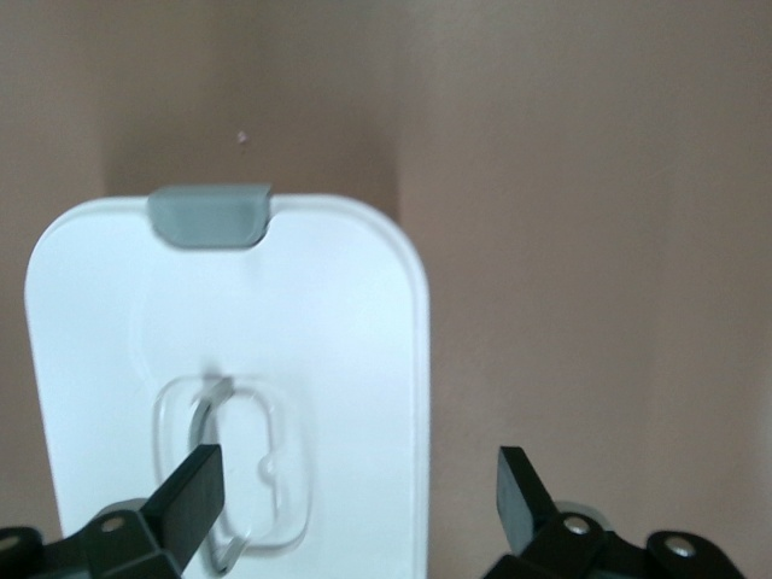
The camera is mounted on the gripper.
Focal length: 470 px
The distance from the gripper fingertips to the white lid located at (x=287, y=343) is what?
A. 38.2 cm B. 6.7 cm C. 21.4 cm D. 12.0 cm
D
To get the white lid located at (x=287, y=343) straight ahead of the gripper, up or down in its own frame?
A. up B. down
A
